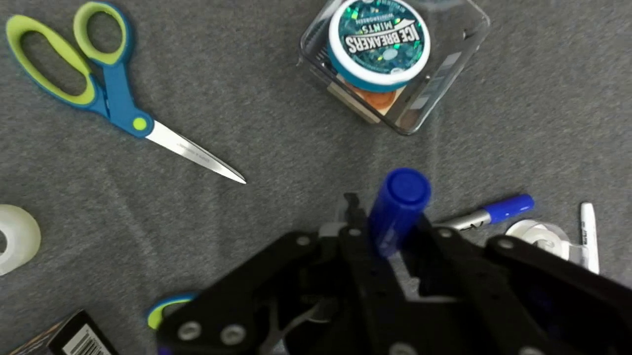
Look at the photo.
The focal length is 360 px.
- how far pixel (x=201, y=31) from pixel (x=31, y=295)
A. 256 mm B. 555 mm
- A
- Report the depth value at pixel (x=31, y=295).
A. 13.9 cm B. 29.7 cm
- B
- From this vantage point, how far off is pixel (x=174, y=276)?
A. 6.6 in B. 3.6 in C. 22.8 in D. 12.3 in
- D
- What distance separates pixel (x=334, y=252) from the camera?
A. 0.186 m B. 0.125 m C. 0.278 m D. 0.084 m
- B
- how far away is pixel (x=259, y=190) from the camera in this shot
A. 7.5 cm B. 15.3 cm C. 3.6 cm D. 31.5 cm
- D
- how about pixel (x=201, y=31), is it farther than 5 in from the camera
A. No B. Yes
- B
